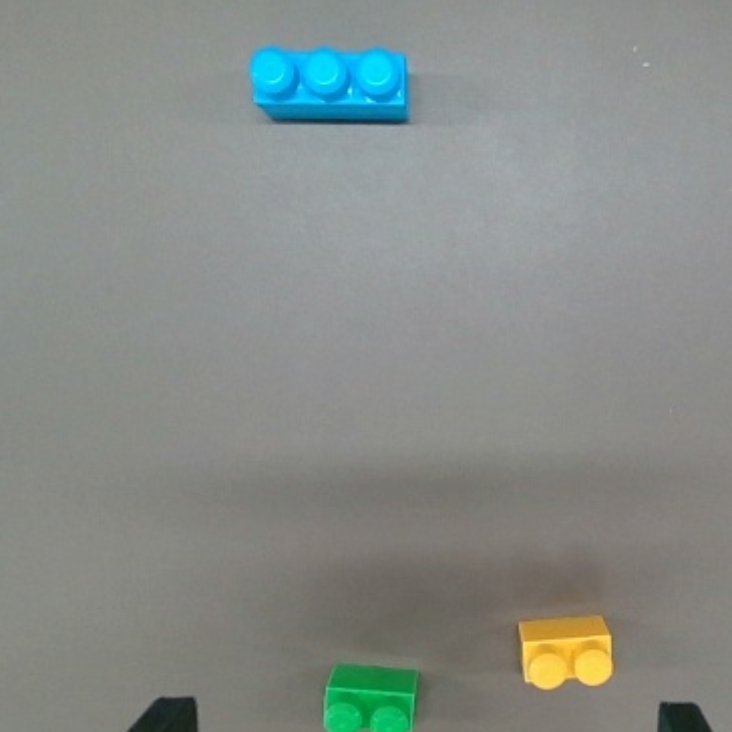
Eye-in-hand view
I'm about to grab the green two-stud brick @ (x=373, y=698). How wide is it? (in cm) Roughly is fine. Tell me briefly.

Close to 6 cm.

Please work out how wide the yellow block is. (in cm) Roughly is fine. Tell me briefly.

roughly 6 cm

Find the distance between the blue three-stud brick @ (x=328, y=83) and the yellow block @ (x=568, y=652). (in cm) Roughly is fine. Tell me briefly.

It's about 40 cm.

